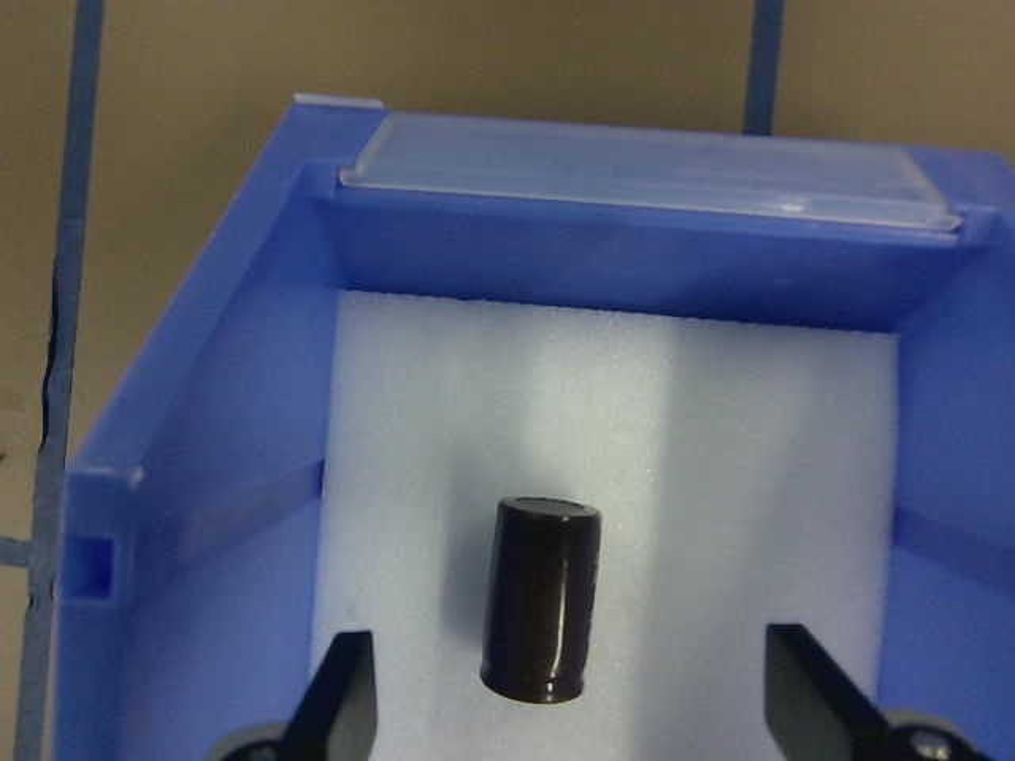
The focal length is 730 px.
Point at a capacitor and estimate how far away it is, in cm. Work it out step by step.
Pixel: (544, 598)
Opposite edges: (489, 595), (591, 606)
Apparent size = √((591 - 489)² + (606 - 595)²) = 103 px
Actual size ≈ 2.7 cm
Depth = focal length × actual size / apparent size = 730 × 2.7 / 103 = 19.1 cm
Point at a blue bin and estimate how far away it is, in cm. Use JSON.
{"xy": [192, 478], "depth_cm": 14.8}
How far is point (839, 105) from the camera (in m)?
0.233
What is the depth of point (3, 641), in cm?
24.9
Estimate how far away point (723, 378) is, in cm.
22.9
